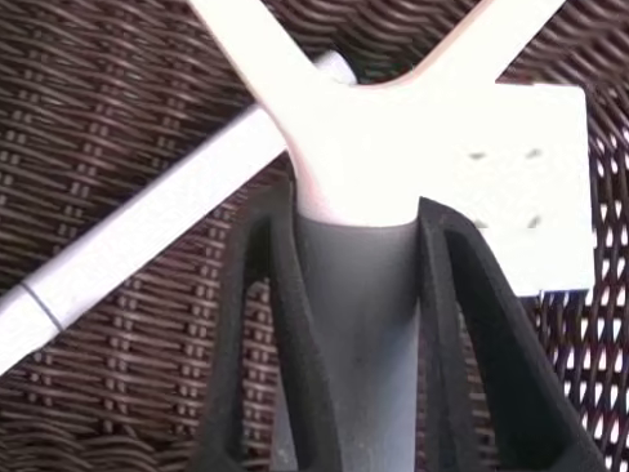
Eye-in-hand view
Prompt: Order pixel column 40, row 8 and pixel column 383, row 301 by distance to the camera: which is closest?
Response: pixel column 383, row 301

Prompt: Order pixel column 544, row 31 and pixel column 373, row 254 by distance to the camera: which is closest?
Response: pixel column 373, row 254

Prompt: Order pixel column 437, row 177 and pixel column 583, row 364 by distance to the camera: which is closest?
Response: pixel column 437, row 177

